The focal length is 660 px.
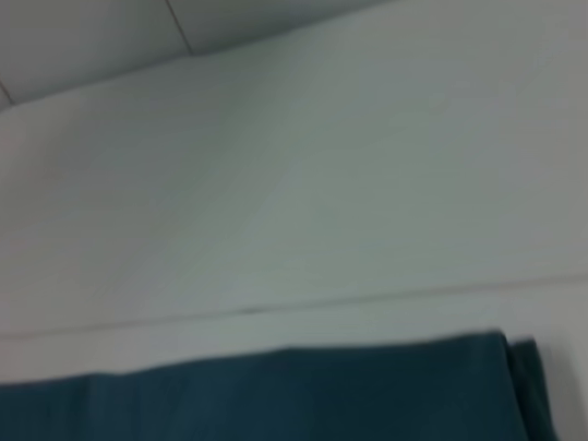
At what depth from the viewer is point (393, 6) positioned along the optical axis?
2.921 ft

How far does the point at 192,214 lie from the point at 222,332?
18.2cm

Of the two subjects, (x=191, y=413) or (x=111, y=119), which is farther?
(x=111, y=119)

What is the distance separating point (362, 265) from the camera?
460 mm

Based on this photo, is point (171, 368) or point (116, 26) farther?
point (116, 26)

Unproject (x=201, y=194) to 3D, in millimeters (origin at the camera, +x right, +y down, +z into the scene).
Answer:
(-90, -25, 641)

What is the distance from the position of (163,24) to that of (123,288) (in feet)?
1.930

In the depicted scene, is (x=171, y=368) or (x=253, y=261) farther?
(x=253, y=261)

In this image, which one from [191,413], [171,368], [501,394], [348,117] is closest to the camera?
[501,394]

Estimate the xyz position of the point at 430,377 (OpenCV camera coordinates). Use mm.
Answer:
(67, 77, 325)

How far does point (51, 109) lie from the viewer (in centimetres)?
108.7

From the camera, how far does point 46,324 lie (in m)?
0.553

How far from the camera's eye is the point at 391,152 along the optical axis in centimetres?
57.4

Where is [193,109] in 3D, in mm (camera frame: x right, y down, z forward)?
(-128, -141, 843)

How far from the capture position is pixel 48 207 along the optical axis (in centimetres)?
75.4

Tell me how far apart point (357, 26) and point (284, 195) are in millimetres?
392

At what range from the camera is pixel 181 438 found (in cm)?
37.0

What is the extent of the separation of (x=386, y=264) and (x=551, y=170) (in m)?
0.136

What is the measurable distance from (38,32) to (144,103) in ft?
0.960

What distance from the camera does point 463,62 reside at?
0.669 m

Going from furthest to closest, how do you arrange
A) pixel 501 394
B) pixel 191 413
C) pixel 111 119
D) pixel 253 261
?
pixel 111 119, pixel 253 261, pixel 191 413, pixel 501 394

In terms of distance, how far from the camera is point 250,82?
85.1 cm

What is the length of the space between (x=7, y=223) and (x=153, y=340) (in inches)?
14.59
